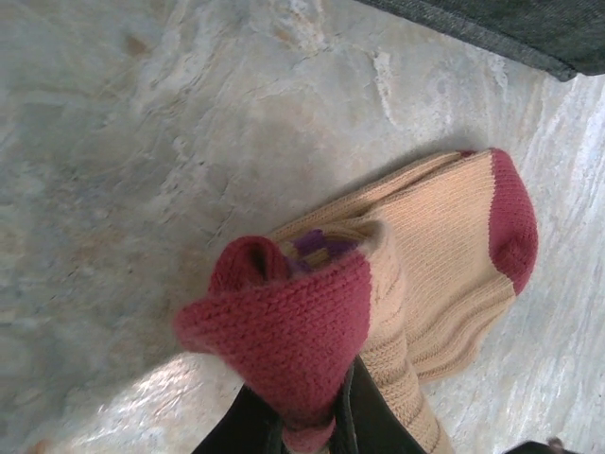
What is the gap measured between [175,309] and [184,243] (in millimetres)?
18

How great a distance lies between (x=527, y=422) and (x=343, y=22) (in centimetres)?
28.5

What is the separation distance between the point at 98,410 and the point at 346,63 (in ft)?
0.39

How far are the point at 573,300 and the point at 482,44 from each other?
0.22 meters

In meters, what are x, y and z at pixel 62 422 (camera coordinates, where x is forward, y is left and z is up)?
(0.085, 0.056, -0.045)

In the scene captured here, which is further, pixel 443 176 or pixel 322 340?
pixel 443 176

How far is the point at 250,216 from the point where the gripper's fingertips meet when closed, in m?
0.04

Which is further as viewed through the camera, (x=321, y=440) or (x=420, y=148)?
(x=420, y=148)

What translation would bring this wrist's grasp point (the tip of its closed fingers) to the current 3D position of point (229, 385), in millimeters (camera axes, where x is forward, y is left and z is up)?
(14, 23, -14)

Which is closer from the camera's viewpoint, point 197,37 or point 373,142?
point 197,37

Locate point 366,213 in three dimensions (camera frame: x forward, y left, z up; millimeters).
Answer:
(128, -22, 5)

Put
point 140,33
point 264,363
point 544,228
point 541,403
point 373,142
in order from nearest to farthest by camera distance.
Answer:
point 264,363
point 140,33
point 373,142
point 544,228
point 541,403

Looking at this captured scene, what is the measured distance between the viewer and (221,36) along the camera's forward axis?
0.09 metres

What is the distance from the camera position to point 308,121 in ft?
0.37

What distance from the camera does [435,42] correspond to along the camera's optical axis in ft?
0.46

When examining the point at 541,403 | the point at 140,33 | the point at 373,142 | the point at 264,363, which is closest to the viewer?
the point at 264,363

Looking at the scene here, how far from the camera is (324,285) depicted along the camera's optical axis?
0.06 meters

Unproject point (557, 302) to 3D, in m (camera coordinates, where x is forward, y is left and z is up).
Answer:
(0.254, -0.177, -0.051)

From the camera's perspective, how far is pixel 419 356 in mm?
158

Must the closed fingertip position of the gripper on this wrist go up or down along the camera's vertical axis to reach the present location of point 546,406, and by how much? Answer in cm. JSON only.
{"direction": "down", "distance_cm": 10.0}

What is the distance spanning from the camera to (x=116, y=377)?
9.1cm

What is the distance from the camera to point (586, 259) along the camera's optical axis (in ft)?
0.90

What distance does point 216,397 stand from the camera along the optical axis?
0.11 metres

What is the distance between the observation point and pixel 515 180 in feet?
0.56

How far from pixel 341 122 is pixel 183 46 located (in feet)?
0.17

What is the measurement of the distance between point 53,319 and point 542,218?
0.24 m

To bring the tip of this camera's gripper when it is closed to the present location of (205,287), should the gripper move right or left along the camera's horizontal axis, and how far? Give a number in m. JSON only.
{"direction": "left", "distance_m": 0.027}
